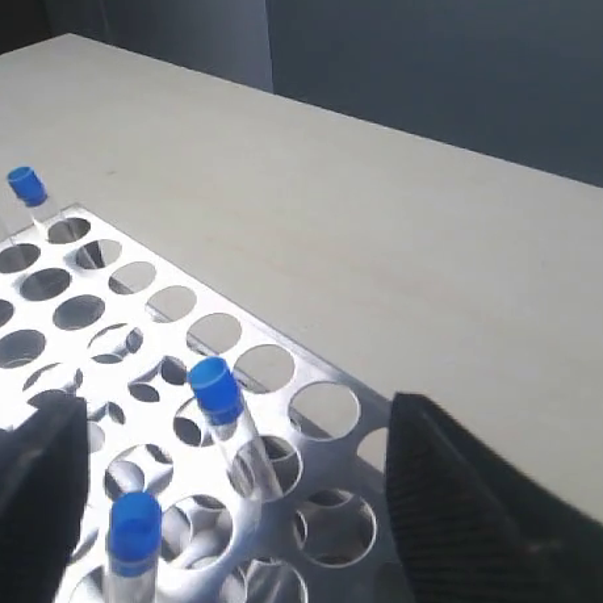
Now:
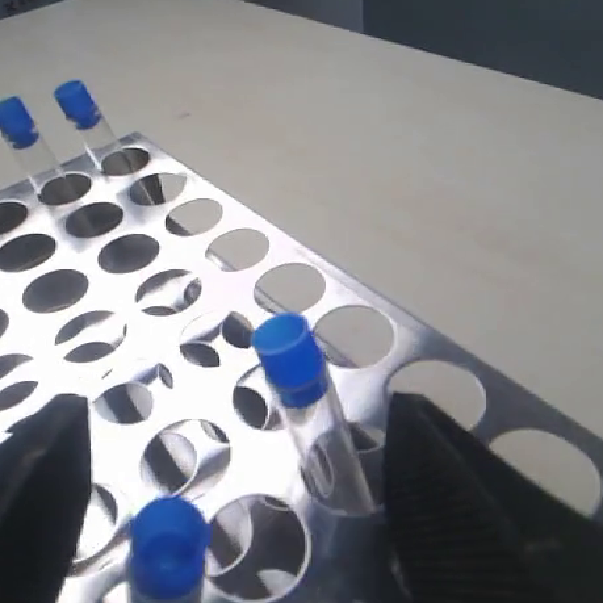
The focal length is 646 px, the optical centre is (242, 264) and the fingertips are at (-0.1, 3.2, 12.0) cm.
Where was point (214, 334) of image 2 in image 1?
[152, 375]
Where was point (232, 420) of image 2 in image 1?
[174, 442]
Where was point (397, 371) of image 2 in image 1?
[298, 393]
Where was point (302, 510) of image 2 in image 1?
[231, 506]
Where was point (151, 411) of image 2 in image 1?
[103, 444]
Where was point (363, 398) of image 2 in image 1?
[272, 416]
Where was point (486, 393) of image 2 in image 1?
[360, 405]
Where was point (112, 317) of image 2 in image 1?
[68, 367]
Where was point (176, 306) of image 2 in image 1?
[118, 353]
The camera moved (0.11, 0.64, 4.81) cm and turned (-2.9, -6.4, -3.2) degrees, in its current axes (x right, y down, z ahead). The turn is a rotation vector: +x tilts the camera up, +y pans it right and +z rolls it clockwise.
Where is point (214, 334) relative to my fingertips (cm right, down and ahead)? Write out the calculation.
In image 1: (152, 375)
Lens distortion: small, but there's too little parallax to triangulate reliably
Depth: about 18.2 cm
Right of the camera = (x - centre x) * depth / focal length = (214 - 242) * 18.2 / 646 = -0.8 cm
Down from the camera = (y - centre y) * depth / focal length = (334 - 264) * 18.2 / 646 = 2.0 cm
Offset = (right, down, depth) - fingertips = (-0.8, 2.0, 18.2) - (-0.1, 3.2, 12.0) = (-0.7, -1.2, 6.2) cm
Between the fingers? no
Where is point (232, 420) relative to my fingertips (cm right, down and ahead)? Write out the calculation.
In image 1: (174, 442)
Lens distortion: small, but there's too little parallax to triangulate reliably
Depth: about 15.8 cm
Right of the camera = (x - centre x) * depth / focal length = (232 - 242) * 15.8 / 646 = -0.2 cm
Down from the camera = (y - centre y) * depth / focal length = (420 - 264) * 15.8 / 646 = 3.8 cm
Offset = (right, down, depth) - fingertips = (-0.2, 3.8, 15.8) - (-0.1, 3.2, 12.0) = (-0.1, 0.6, 3.8) cm
Between the fingers? no
